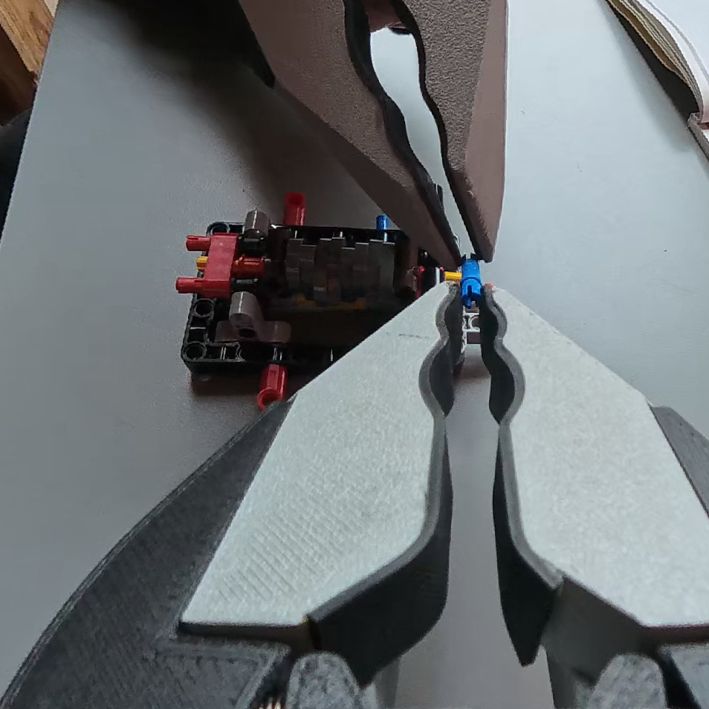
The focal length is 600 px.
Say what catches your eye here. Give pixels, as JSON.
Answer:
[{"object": "pin", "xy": [470, 274]}]

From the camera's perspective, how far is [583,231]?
22.2 cm

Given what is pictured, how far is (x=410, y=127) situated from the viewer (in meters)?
0.258

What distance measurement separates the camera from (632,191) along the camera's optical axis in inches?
9.05

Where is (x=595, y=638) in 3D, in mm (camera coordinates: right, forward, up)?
(27, 63, -32)

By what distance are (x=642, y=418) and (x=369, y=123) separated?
0.101m

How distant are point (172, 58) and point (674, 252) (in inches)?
9.19

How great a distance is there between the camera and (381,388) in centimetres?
10.0

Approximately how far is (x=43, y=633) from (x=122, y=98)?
0.207 metres

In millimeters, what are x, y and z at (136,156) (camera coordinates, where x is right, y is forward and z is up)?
(-82, 258, 79)

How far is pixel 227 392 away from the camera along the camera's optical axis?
20.4cm

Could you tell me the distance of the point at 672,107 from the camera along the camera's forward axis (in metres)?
0.252

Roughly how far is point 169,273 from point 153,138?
7.0 centimetres

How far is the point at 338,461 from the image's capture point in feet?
0.285

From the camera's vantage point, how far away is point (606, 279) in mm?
211
